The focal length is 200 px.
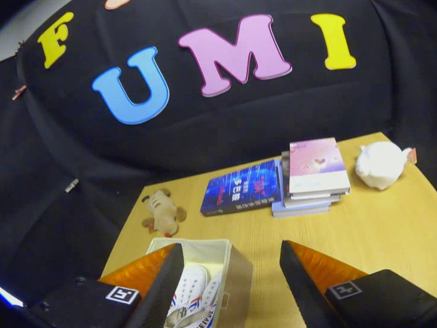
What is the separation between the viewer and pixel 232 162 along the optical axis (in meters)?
0.885

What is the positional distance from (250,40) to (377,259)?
83.7 cm

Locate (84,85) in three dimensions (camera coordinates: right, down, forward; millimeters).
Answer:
(-640, -426, 693)

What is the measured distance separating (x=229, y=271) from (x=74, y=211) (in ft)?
3.244

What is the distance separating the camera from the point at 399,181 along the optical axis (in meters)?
0.416

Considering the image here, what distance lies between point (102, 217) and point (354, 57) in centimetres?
156.2

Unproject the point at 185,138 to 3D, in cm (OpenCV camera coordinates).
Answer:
(-14.6, -12.3, 83.4)

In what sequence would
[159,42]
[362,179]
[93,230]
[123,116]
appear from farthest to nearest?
1. [93,230]
2. [123,116]
3. [159,42]
4. [362,179]

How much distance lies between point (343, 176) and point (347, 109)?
0.445 meters

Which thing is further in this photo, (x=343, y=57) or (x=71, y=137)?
(x=71, y=137)

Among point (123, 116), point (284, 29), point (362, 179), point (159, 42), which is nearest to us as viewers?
point (362, 179)

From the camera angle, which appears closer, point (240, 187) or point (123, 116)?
point (240, 187)

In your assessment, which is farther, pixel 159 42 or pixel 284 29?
pixel 159 42

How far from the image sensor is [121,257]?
60.2 centimetres

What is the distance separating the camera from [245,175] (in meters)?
0.659

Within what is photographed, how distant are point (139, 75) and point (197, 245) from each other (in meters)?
0.721

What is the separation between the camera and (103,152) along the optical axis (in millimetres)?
917

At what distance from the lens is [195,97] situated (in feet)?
2.342

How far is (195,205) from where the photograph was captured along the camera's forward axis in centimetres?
71.0

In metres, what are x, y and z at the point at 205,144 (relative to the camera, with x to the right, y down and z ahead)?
(-0.058, -0.093, 0.842)

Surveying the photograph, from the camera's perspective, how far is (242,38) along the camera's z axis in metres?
0.556

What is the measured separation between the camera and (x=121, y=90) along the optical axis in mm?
711

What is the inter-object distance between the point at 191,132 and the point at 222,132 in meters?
0.132
